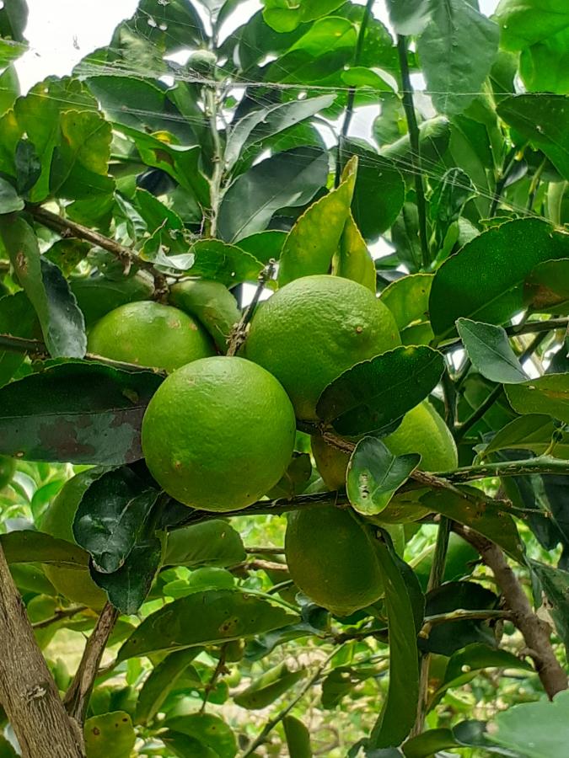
(1) What is the real-world size of the green leaf near x=399, y=654 at its longest (centimetres)?
Solution: I make the green leaf near x=399, y=654 about 8.9 cm.
(2) How wide is the unripe citrus fruit near x=318, y=335 from the gripper's point of view (centimetres)?
Solution: I'd say 5.4 cm.
(3) How wide must the gripper open to fit around the green lime near x=218, y=433 (centimetres)?
Solution: Looks like 5.6 cm.
(4) Range to the green leaf near x=399, y=654 (centimetres)?
Solution: Roughly 50.9 cm from the viewpoint.
(5) What distance is the unripe citrus fruit near x=318, y=335 from the camera at (centimetres)?
Solution: It's roughly 47.8 cm from the lens.
